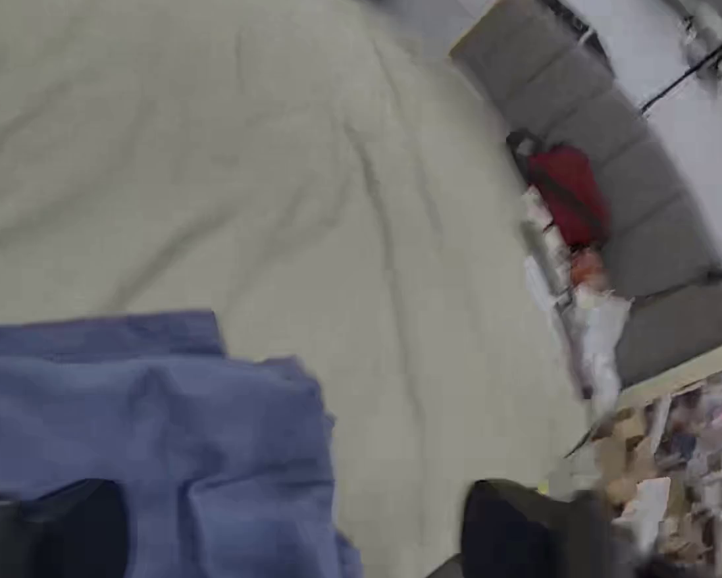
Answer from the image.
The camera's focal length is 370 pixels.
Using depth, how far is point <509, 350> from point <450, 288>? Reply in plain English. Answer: Just about 111 mm.
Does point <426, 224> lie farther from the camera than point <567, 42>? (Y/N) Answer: N
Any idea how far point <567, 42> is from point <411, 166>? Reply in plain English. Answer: Estimated: 822 mm.
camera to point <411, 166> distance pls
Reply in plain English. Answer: 442 mm.
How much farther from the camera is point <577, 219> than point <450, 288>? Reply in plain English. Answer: Around 344 mm deeper.
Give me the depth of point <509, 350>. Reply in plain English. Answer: Its depth is about 407 mm.
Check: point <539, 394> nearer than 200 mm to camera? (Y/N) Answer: N
